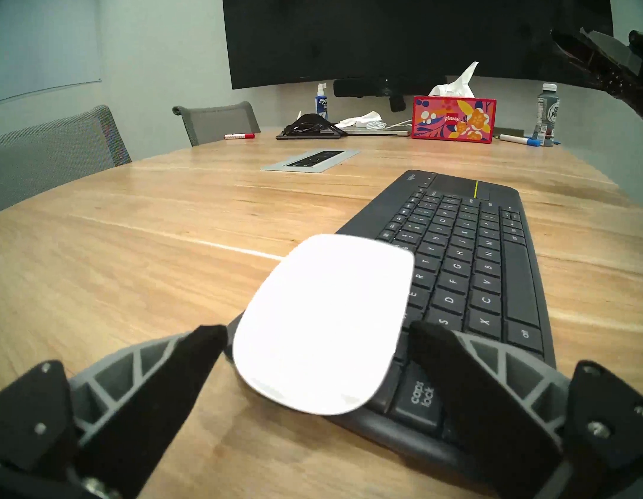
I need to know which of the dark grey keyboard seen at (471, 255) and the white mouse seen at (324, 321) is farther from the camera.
dark grey keyboard
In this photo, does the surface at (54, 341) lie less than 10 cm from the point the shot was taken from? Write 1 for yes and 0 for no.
0
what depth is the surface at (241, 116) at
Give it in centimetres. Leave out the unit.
128.6
